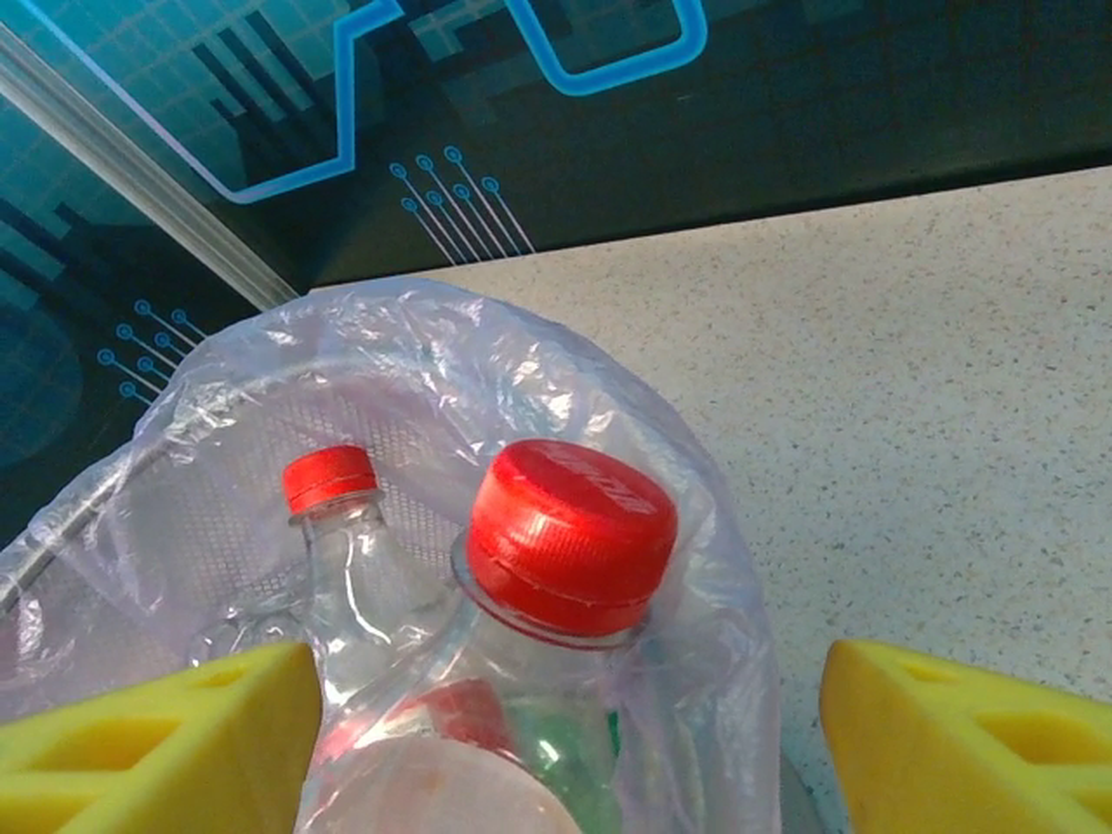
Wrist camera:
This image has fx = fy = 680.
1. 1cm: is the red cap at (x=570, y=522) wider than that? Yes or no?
Yes.
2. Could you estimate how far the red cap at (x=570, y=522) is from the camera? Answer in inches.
About 3.6in.
